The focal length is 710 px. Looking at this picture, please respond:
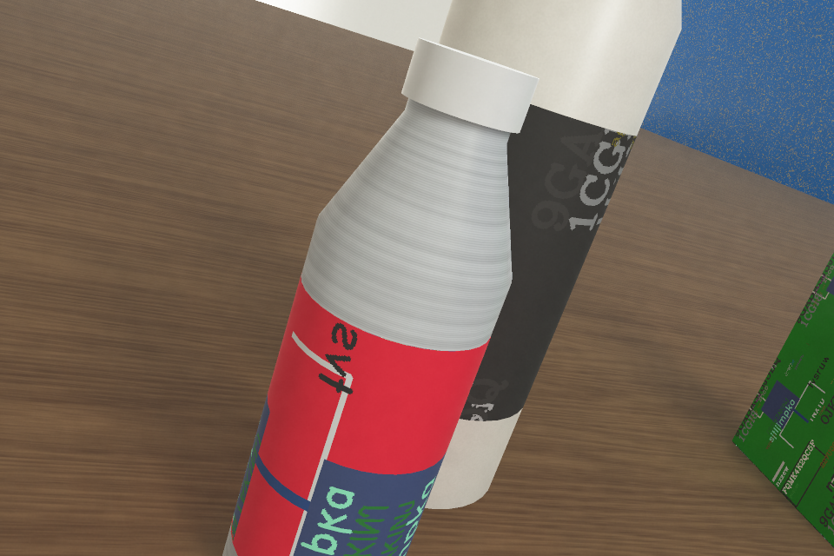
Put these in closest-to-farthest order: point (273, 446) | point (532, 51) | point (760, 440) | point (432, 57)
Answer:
point (432, 57), point (273, 446), point (532, 51), point (760, 440)

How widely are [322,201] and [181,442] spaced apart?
37.5cm

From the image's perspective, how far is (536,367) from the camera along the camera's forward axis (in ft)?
0.870

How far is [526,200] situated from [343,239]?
8.3cm

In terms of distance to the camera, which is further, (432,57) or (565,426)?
(565,426)

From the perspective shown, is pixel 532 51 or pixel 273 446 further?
pixel 532 51

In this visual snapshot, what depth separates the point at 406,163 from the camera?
161mm

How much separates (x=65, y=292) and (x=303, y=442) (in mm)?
208

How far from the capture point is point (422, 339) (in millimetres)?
164

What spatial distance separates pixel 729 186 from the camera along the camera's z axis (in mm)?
2285

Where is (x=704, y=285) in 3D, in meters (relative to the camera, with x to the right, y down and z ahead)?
(0.317, 0.008, 0.785)

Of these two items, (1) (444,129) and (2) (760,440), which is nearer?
(1) (444,129)

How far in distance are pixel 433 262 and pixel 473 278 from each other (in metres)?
0.011

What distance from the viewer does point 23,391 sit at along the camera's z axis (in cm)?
25.6

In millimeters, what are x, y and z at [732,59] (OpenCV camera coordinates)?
(1774, -1227, 4009)

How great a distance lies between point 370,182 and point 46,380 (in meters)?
0.173

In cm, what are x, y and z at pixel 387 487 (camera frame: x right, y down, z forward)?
(-0.7, 5.3, 17.9)

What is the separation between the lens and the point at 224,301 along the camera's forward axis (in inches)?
14.72

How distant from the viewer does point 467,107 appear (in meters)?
0.156

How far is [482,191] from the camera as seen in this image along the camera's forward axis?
16.3 centimetres

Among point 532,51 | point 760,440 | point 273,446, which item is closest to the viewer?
point 273,446

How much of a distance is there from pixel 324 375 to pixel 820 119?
3.883 m

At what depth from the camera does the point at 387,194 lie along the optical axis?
16.1 cm
